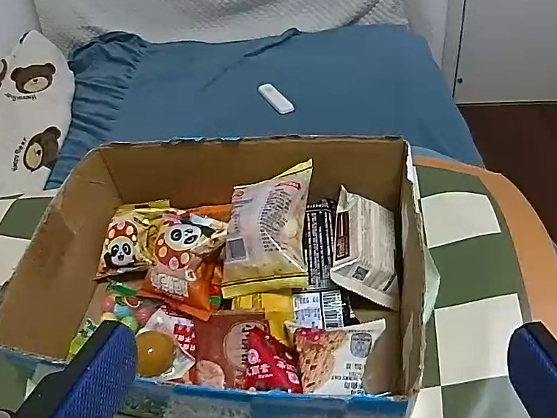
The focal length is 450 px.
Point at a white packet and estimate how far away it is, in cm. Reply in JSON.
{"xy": [365, 248], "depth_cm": 40.0}
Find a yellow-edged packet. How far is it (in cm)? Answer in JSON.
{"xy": [270, 240], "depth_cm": 37.8}
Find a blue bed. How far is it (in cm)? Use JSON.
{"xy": [361, 79], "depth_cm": 142.8}
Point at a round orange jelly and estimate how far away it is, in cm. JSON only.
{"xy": [152, 352], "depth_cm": 35.9}
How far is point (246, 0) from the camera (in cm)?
159.7
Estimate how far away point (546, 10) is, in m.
1.818
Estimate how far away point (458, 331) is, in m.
0.373
